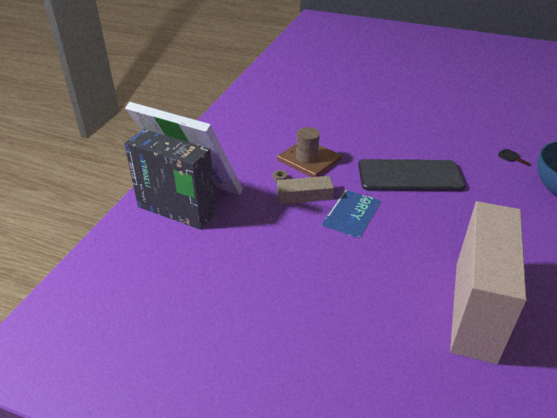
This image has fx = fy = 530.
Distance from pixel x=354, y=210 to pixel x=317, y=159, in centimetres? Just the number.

12

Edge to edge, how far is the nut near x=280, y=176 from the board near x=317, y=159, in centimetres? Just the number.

2

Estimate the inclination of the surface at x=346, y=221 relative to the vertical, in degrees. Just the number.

90

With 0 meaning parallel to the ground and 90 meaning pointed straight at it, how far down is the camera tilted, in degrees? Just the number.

40

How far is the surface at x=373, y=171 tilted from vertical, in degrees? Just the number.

90

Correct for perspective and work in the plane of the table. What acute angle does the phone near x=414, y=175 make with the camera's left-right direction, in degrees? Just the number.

1

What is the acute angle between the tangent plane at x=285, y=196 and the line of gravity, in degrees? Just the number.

1

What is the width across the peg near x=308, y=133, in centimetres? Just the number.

3

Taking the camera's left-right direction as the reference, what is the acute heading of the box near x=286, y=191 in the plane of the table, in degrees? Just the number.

8

